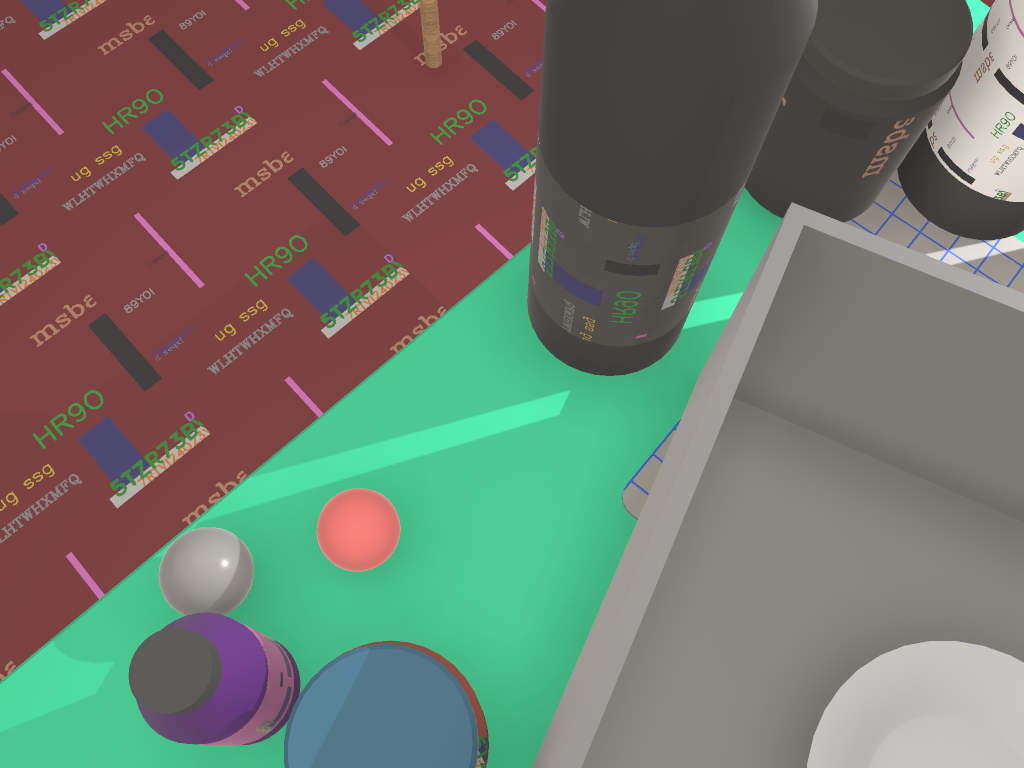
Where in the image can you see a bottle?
[213, 682]

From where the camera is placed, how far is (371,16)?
1.627 metres

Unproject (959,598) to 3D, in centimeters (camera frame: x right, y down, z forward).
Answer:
(22.0, 10.5, 46.6)

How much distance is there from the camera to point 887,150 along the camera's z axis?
47.0cm

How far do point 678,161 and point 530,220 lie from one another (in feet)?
3.859

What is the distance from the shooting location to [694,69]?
28.6 cm

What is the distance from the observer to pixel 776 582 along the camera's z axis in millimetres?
468

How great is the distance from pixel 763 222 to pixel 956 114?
112 millimetres

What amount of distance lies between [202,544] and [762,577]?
10.56 inches

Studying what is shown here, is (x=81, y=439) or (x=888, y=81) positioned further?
(x=81, y=439)

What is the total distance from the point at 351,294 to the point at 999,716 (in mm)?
1139

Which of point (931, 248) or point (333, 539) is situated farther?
point (931, 248)

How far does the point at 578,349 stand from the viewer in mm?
486

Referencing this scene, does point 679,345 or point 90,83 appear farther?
point 90,83

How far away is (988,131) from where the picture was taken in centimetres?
47.1

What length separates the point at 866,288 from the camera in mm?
366

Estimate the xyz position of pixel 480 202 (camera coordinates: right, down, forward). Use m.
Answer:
(-0.050, -0.286, 1.497)

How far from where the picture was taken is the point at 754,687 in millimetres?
450
